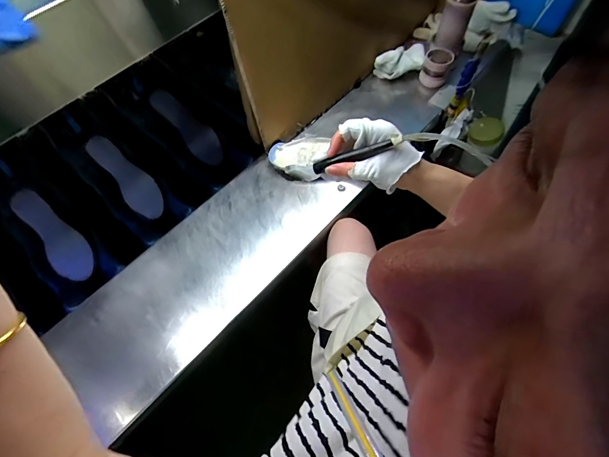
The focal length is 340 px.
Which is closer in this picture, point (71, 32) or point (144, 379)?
point (144, 379)

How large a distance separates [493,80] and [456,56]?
27.5 centimetres

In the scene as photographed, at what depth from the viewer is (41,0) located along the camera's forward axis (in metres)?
0.419

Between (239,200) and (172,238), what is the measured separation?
0.160 metres

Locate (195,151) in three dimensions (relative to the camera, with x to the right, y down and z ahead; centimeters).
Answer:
(-27.4, -19.5, 85.3)

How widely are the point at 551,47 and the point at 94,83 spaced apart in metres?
1.189

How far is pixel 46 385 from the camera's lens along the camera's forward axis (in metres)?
0.227

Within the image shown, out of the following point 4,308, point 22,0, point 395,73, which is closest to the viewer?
point 4,308

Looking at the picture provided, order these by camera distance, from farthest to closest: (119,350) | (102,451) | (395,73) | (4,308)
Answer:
(395,73)
(119,350)
(102,451)
(4,308)

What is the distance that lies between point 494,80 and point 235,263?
3.139 ft

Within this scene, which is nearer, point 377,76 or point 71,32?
point 71,32

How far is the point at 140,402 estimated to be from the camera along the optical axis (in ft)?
1.838

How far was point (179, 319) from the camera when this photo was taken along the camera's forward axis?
624 mm

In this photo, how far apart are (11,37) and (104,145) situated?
0.557m

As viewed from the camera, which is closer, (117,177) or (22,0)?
(22,0)

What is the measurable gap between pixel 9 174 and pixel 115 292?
518mm

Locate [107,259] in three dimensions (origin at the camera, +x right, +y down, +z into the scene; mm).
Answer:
(-434, 69, 744)

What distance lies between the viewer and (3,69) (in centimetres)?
72.0

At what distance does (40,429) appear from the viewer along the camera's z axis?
215 mm

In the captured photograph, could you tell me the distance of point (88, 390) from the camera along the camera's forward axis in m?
0.567

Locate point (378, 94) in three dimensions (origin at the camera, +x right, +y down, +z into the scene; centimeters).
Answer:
(19.5, -35.3, 89.4)

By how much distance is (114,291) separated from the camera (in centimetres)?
65.4

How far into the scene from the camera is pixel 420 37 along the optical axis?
3.427 feet
